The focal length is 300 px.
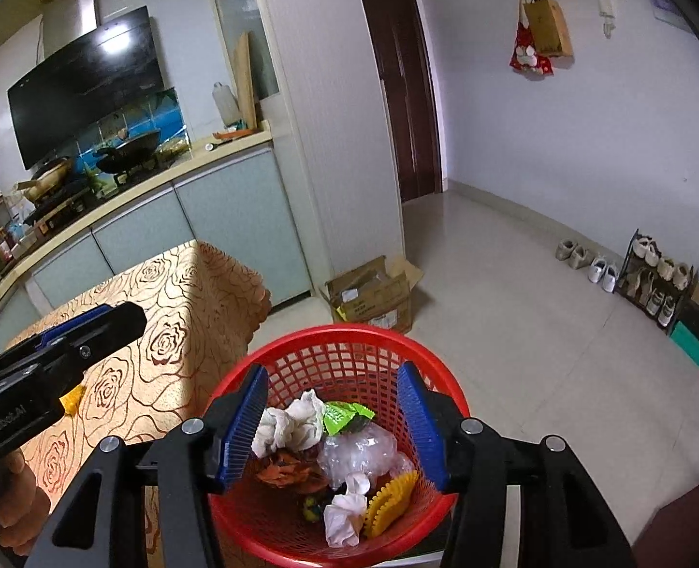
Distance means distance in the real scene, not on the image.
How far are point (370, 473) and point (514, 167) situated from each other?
1.96 metres

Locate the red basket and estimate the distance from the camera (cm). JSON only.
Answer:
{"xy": [315, 351], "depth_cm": 27.8}

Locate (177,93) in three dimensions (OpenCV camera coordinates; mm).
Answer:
(-840, -977, 1081)

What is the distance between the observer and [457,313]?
118.1cm

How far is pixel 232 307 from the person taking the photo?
0.58 metres

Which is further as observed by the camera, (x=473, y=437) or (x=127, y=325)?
(x=127, y=325)

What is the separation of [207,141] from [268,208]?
2.077ft

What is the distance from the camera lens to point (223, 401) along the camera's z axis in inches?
3.47

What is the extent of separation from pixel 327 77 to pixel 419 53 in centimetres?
146.7

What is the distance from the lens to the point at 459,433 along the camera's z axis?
0.238 ft

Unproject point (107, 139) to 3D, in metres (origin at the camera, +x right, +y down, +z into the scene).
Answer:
(-1.202, -0.754, 0.995)

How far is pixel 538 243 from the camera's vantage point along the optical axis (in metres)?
1.48

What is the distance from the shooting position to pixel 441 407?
8.7cm

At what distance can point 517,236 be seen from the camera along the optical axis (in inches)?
61.73

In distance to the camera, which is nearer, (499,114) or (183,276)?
(183,276)

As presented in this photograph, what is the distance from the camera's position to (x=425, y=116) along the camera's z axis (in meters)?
1.87

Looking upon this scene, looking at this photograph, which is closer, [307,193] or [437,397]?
[437,397]

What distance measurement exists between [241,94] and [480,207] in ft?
5.51
